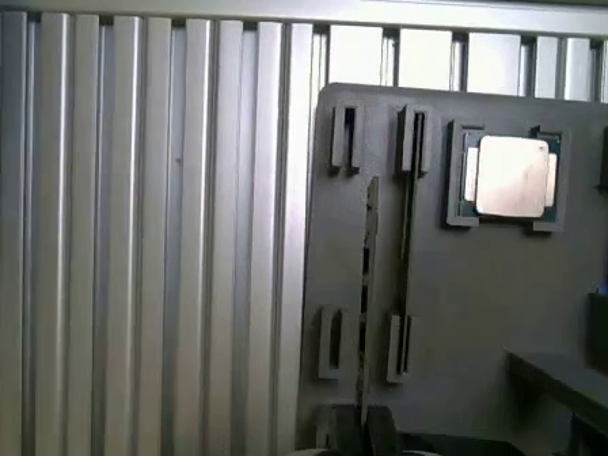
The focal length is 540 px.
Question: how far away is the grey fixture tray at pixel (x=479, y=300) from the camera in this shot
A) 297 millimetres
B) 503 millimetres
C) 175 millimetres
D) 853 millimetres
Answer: A

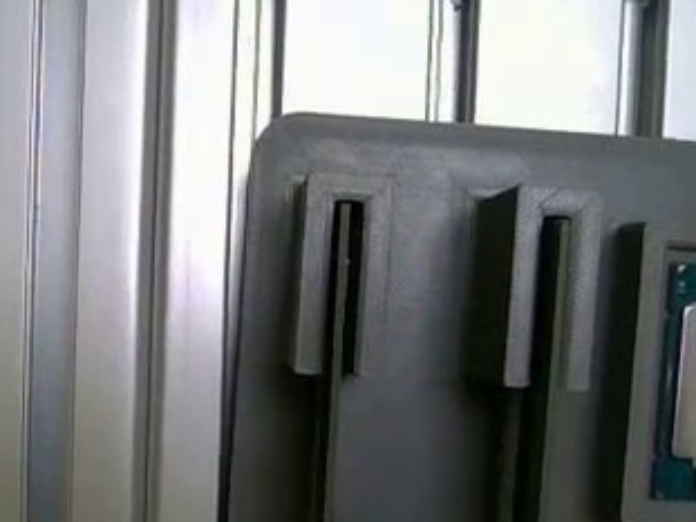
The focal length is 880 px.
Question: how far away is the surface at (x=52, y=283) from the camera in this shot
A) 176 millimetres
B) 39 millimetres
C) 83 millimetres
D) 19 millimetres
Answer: A

